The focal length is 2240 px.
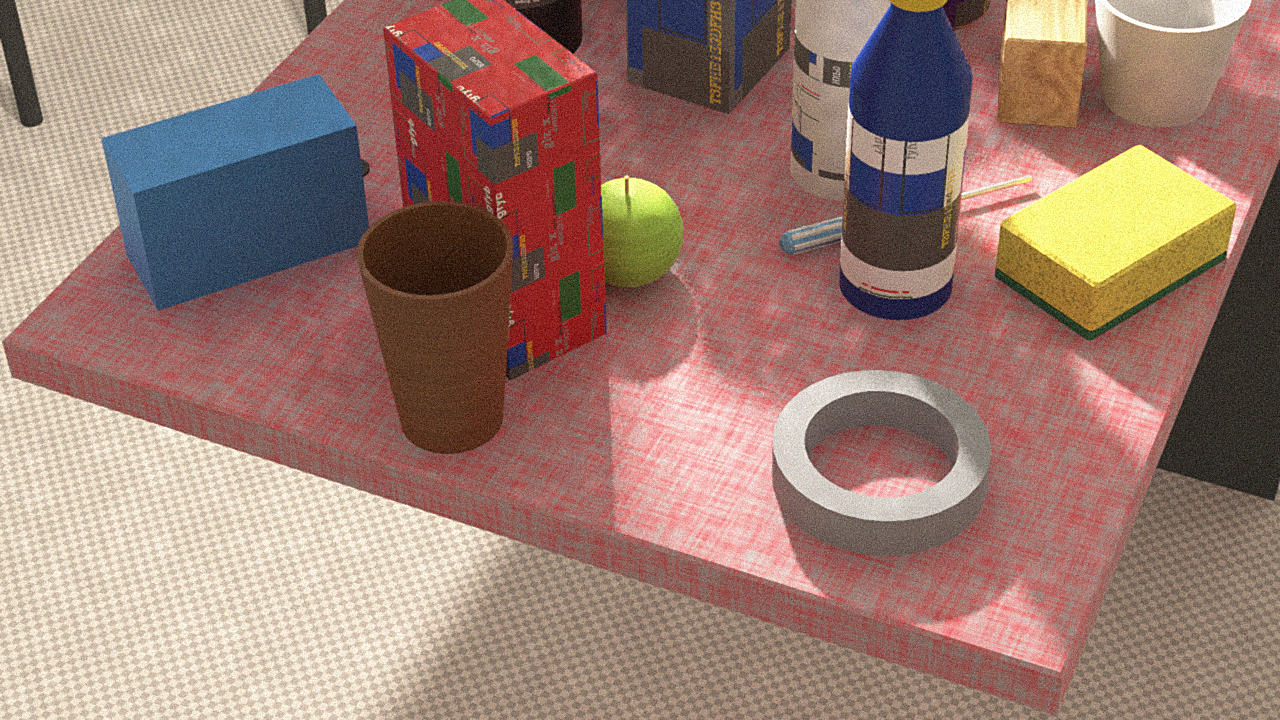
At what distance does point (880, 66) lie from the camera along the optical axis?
1117mm

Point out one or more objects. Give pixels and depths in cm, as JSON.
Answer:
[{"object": "block", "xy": [1042, 62], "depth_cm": 130.7}, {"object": "sponge", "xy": [1114, 241], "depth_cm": 119.3}]

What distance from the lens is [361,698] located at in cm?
211.1

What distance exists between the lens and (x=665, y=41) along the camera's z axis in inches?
52.85

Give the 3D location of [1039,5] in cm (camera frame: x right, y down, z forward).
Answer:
(23.7, -21.0, 132.6)

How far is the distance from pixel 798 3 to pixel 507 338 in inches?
10.54

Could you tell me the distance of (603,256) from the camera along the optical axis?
1167mm

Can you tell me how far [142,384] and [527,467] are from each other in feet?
0.71

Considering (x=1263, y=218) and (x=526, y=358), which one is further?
(x=1263, y=218)

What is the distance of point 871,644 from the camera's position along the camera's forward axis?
1.06m

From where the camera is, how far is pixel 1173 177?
123.3cm

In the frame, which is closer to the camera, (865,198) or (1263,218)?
(865,198)

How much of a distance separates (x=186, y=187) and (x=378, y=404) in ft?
0.51

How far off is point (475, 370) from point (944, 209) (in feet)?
0.86

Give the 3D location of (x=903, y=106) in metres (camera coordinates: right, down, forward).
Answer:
(0.131, -0.126, 1.116)

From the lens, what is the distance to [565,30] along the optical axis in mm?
1386

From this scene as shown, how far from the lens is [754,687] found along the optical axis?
2.11 meters
